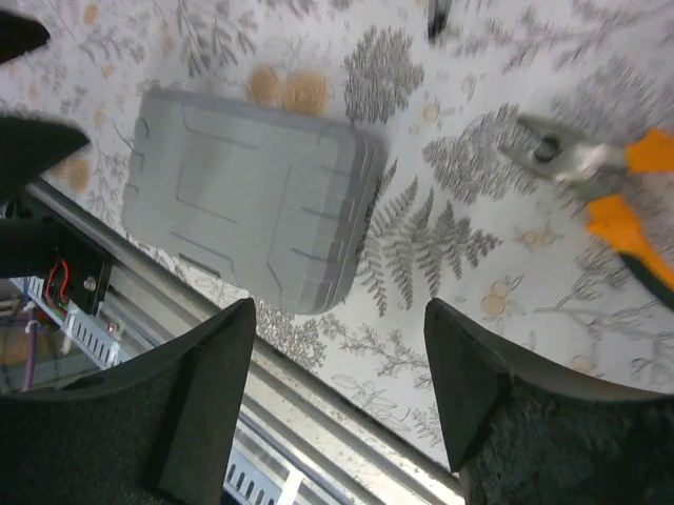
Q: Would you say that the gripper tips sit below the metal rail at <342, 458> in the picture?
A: No.
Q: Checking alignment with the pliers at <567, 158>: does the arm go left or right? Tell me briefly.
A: Confirmed: right.
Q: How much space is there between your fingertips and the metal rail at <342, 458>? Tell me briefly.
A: Approximately 0.191 m.
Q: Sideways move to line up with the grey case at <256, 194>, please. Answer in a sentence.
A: It's 0.053 m to the left.
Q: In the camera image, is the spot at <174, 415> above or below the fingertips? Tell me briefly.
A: In the camera image, the spot at <174, 415> is below the fingertips.
